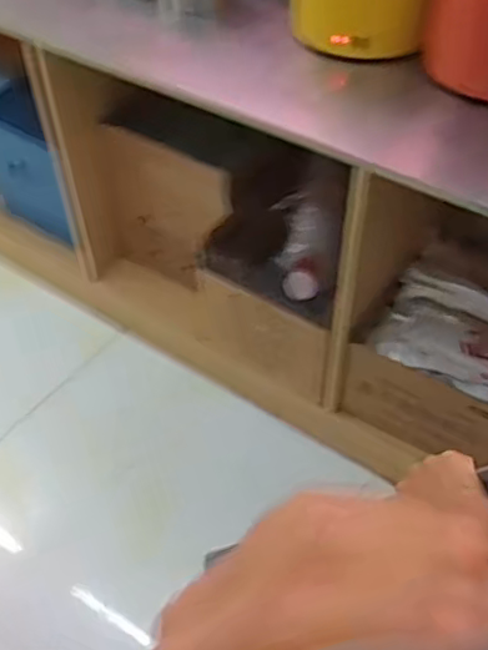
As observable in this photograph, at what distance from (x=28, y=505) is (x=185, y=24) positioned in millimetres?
1088

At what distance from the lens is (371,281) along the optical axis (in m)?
1.402

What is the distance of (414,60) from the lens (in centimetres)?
132.4

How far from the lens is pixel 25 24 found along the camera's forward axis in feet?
5.056

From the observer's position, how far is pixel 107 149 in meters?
1.768

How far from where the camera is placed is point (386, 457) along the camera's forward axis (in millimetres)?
1574

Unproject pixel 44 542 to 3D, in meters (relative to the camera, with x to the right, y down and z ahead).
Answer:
(-0.453, 0.497, 1.580)

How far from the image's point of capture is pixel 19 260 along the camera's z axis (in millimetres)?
2181

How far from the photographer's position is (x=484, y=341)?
4.886ft

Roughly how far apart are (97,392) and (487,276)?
0.911 m

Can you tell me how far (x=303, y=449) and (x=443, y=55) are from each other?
821 mm

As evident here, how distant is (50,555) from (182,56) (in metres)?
1.103

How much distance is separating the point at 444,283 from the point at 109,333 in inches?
36.31

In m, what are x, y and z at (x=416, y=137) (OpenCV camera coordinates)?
(0.310, -0.330, 1.341)

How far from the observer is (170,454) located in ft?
5.253

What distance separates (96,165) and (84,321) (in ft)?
1.468

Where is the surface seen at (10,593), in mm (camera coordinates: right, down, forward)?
(-522, 603, 1544)

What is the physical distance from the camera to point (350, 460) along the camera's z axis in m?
1.573
